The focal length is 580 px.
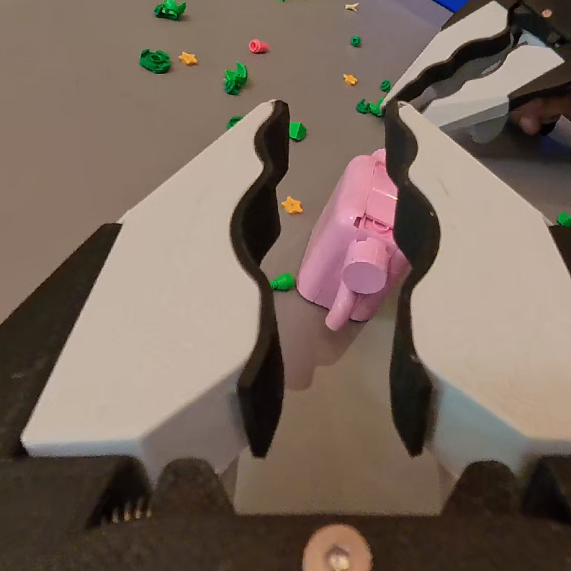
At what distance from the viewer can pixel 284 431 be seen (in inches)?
8.07

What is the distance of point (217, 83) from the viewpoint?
311 mm

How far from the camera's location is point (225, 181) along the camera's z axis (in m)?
0.105

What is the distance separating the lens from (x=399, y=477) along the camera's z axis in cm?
20.9

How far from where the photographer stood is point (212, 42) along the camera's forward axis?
336 millimetres

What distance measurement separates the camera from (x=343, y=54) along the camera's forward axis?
1.264ft

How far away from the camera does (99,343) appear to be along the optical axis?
8.0 cm
